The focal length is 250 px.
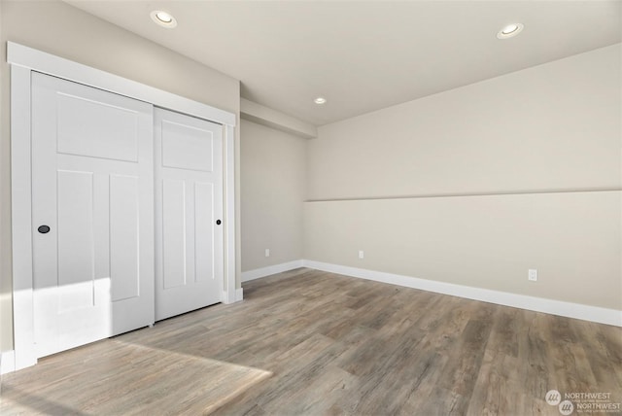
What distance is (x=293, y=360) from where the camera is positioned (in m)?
1.85

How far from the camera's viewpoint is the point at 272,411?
1372 millimetres

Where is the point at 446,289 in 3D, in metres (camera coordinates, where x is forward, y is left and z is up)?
(3.30, -1.81, -1.08)

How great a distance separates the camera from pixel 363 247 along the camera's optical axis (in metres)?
4.14

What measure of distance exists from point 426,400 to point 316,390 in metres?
0.65

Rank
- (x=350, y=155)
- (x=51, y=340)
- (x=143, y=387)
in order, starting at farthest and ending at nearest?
(x=350, y=155), (x=51, y=340), (x=143, y=387)

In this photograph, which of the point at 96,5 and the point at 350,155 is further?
the point at 350,155

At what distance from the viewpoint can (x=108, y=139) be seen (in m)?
2.15

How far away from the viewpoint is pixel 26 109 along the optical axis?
1776mm

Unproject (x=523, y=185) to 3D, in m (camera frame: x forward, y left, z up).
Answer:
(2.92, -2.50, 0.27)

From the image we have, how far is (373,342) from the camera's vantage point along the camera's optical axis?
210cm

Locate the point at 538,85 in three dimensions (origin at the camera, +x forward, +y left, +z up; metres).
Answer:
(2.82, -2.59, 1.40)

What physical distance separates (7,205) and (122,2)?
5.63ft

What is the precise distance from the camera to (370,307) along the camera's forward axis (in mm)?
2855

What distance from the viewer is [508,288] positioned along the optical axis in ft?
9.43

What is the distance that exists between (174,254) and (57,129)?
1396 millimetres

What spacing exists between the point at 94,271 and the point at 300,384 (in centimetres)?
191

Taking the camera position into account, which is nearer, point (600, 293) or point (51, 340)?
point (51, 340)

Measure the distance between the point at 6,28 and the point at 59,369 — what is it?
241 centimetres

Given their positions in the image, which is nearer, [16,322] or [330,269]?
[16,322]

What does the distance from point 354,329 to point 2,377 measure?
254cm

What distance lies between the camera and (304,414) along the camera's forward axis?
135cm

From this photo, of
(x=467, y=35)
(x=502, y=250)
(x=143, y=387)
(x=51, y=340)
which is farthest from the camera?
(x=502, y=250)
